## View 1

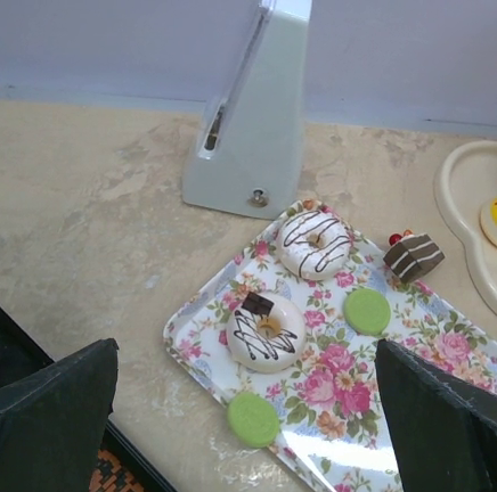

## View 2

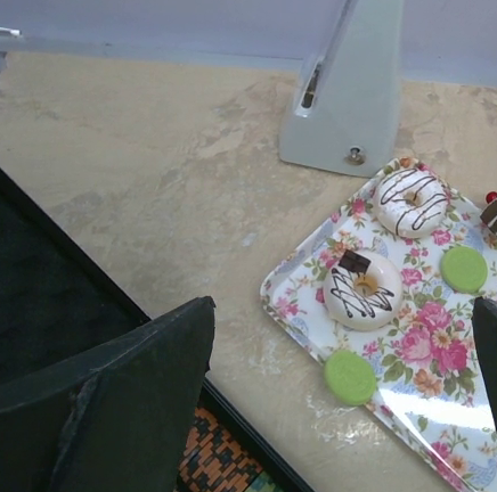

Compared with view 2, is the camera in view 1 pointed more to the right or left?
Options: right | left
right
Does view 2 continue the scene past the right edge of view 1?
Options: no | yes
no
